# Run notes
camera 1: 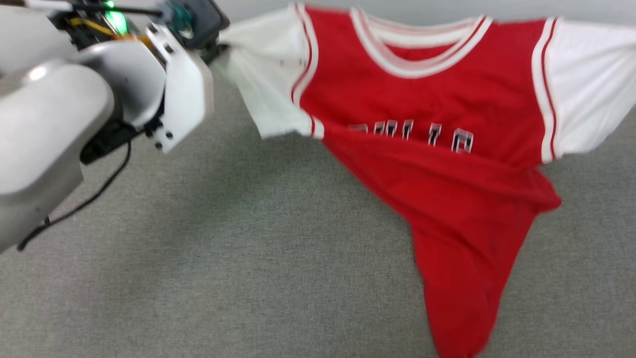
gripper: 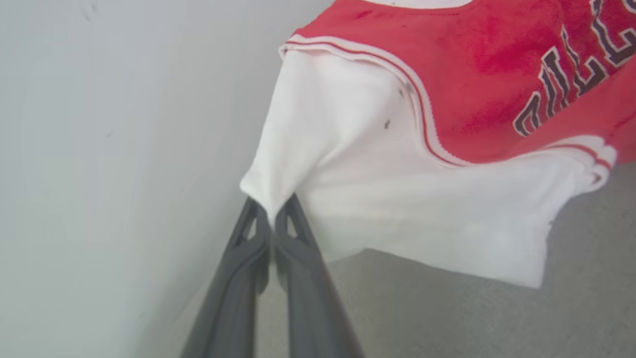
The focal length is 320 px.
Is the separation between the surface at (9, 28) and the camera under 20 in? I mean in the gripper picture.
Yes.
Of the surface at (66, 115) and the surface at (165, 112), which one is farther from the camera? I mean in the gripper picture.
The surface at (165, 112).
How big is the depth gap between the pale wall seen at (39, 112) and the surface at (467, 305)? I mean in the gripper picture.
1.9 in.
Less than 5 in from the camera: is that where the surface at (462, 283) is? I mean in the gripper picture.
No.
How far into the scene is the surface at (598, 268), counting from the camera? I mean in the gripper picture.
9.5 in.
